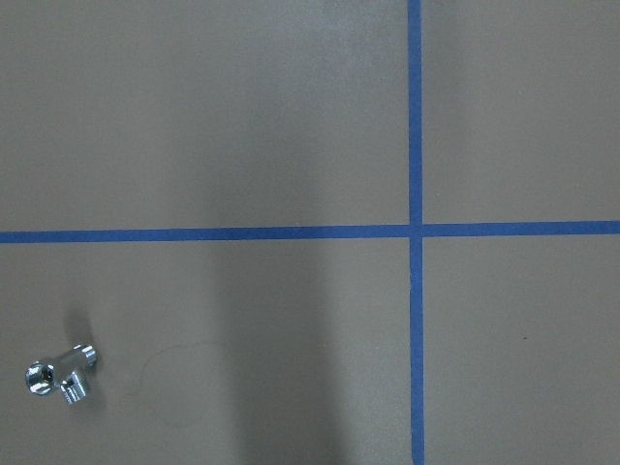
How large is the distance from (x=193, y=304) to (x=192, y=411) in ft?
0.30

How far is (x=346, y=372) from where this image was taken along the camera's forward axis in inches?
14.17

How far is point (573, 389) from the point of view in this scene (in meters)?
0.34

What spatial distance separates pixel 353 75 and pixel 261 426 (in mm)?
294

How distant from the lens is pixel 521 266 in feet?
1.12

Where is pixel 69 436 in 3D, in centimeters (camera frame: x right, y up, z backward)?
(-20.9, -17.9, -38.7)

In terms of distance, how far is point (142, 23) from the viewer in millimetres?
367

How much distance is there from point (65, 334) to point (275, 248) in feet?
0.65

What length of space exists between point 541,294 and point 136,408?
343mm

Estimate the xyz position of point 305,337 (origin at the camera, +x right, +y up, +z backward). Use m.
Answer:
(-0.004, -0.086, -0.362)

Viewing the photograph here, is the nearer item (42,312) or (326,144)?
(326,144)

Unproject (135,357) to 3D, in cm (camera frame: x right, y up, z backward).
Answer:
(-14.8, -10.7, -37.8)

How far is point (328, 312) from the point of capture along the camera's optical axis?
1.180 feet

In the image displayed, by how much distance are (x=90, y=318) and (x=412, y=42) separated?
0.35 m

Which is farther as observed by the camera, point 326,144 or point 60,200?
point 60,200

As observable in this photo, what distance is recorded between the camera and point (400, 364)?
355 mm

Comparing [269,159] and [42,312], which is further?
[42,312]

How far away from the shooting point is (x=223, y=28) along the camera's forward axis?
36.0 centimetres

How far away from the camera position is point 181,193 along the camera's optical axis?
36.8 cm

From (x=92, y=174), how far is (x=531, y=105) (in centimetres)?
35.6

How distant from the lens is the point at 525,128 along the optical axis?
339 millimetres
